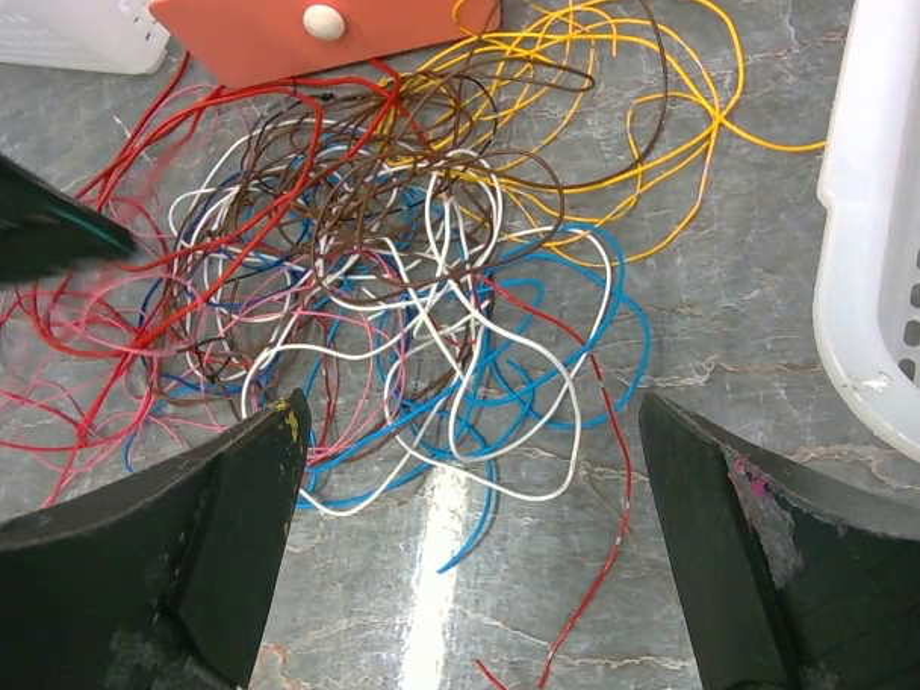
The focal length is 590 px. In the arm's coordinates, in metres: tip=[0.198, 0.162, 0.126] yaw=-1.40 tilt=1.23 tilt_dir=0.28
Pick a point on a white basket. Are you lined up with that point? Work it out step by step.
White basket: pixel (68, 15)
Where the gripper would land if it went straight down: (556, 464)
Gap right in the picture ≈ -0.255 m
Gap up in the picture ≈ 0.253 m
Picture right, in the arm's axes = (cos(yaw), sin(yaw)) = (cos(-1.40), sin(-1.40)) = (0.170, -0.985)
Picture up, in the arm's axes = (-sin(yaw), cos(yaw)) = (0.985, 0.170)
Move = gap right × picture right + gap up × picture up = -0.255 × (0.170, -0.985) + 0.253 × (0.985, 0.170) = (0.206, 0.294) m
Target = tip + move = (0.198, 0.162) + (0.206, 0.294) = (0.404, 0.456) m
Length of the move = √(0.206² + 0.294²) = 0.359 m
Lined up (within 0.02 m)? 0.359 ≥ 0.02, so no
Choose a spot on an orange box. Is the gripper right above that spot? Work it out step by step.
Orange box: pixel (236, 15)
Where the gripper would land if it went straight down: (556, 464)
Gap right in the picture ≈ -0.151 m
Gap up in the picture ≈ 0.236 m
Picture right, in the arm's axes = (cos(yaw), sin(yaw)) = (cos(-1.40), sin(-1.40)) = (0.170, -0.985)
Picture up, in the arm's axes = (-sin(yaw), cos(yaw)) = (0.985, 0.170)
Move = gap right × picture right + gap up × picture up = -0.151 × (0.170, -0.985) + 0.236 × (0.985, 0.170) = (0.207, 0.189) m
Target = tip + move = (0.198, 0.162) + (0.207, 0.189) = (0.405, 0.351) m
Length of the move = √(0.207² + 0.189²) = 0.280 m
Lined up (within 0.02 m)? 0.280 ≥ 0.02, so no
